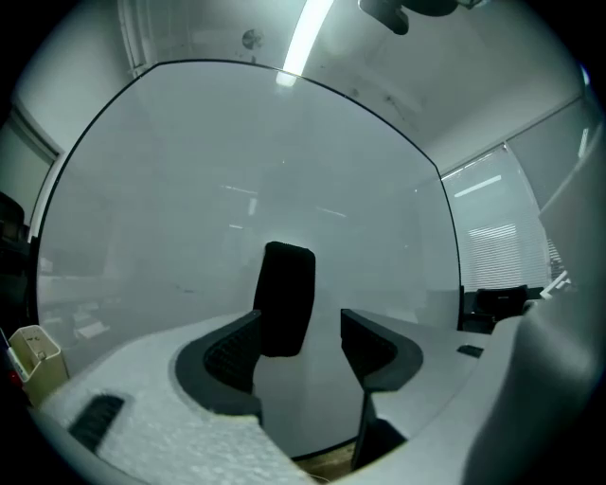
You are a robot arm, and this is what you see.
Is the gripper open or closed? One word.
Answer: Open
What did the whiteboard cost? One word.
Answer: Unknown
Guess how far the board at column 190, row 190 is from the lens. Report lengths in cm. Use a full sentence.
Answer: The board at column 190, row 190 lies at roughly 13.4 centimeters from the camera.
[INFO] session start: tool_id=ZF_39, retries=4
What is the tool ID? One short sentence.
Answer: The tool ID is ZF_39.
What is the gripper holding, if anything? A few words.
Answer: Nothing, it's empty
